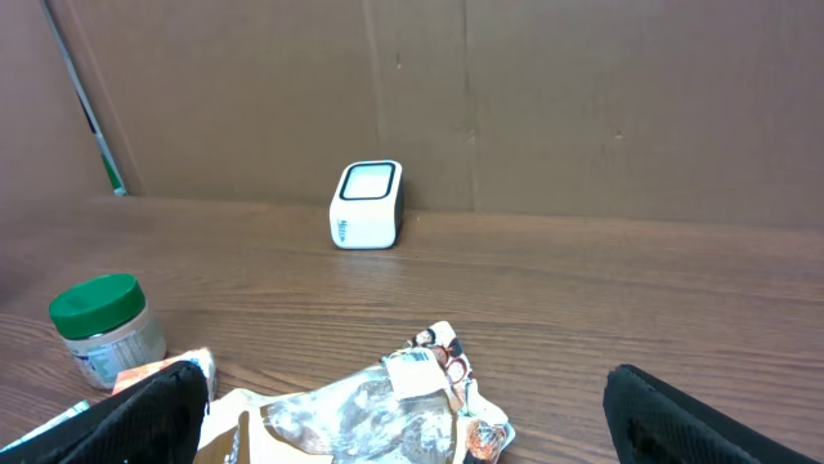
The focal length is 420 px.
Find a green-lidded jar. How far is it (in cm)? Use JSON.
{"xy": [110, 330], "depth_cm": 34.6}
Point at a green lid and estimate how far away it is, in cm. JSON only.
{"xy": [101, 303], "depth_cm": 34.4}
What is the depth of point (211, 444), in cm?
28.9
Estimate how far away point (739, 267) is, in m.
0.438
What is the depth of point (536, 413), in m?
0.304
